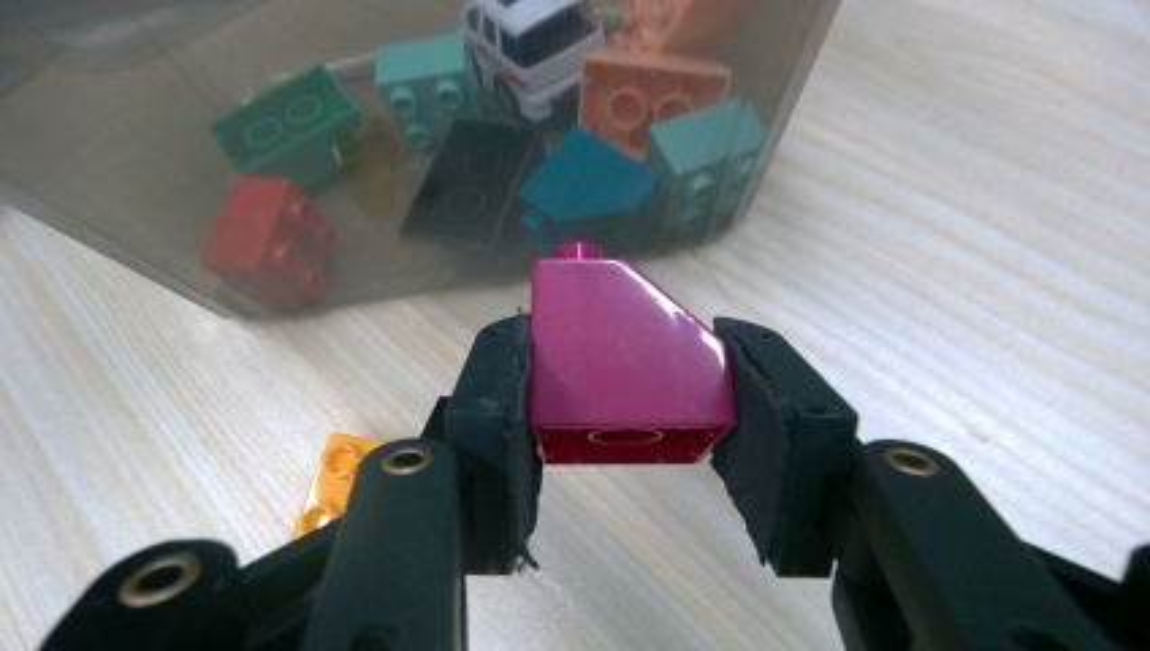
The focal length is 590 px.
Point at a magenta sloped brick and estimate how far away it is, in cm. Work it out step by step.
Position in the image: (622, 364)
Edge pixels: (532, 353), (728, 353)
Size in the image = 728 - 532 = 196 px
Real size ≈ 3.0 cm
Depth = focal length · real size / size in the image = 590 · 3.0 / 196 = 9.0 cm
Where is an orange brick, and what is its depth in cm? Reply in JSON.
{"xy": [334, 476], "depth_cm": 15.5}
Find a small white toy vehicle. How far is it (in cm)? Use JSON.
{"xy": [524, 47], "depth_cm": 11.1}
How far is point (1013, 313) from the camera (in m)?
0.18
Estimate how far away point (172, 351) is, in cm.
20.4
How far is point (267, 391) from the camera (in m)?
0.19
